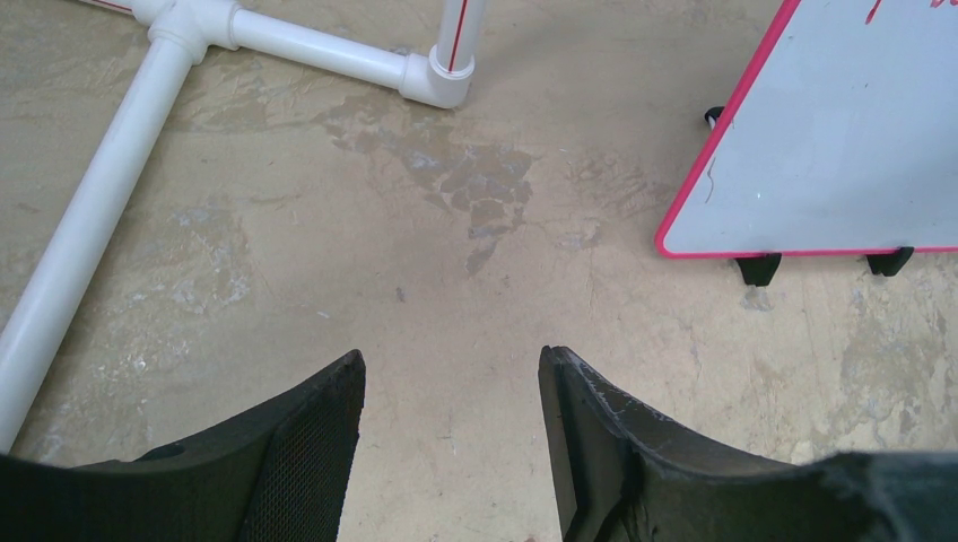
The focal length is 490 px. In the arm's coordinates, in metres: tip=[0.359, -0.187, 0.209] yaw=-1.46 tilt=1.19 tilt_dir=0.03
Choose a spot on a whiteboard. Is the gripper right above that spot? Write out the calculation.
Whiteboard: pixel (822, 175)
Where the gripper would land: (411, 404)
Gap right in the image: about 0.274 m
Gap up in the image: about 0.155 m
Image right, in the arm's axes = (cos(yaw), sin(yaw)) = (cos(-1.46), sin(-1.46)) = (0.111, -0.994)
Image up, in the arm's axes = (-sin(yaw), cos(yaw)) = (0.994, 0.111)
Move = gap right * image right + gap up * image up = 0.274 * (0.111, -0.994) + 0.155 * (0.994, 0.111) = (0.184, -0.255) m
New position = tip + move = (0.359, -0.187) + (0.184, -0.255) = (0.543, -0.442) m
Distance to move = sqrt(0.184^2 + (-0.255)^2) = 0.314 m
Lined up (within 0.02 m)? 0.314 >= 0.02, so no
